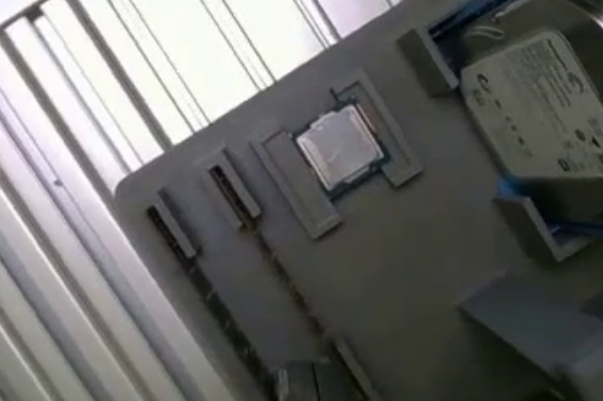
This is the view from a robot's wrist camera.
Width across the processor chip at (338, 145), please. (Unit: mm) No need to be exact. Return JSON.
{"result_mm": 33}
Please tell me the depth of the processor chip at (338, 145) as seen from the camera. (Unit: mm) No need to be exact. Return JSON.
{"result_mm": 336}
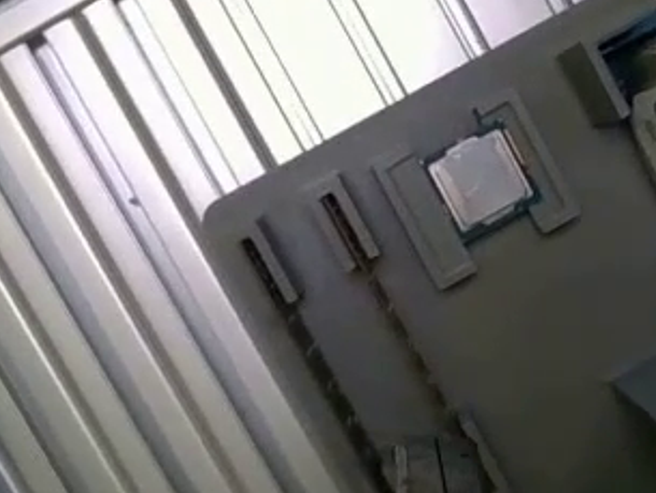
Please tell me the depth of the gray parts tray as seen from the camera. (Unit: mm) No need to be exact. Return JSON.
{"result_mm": 339}
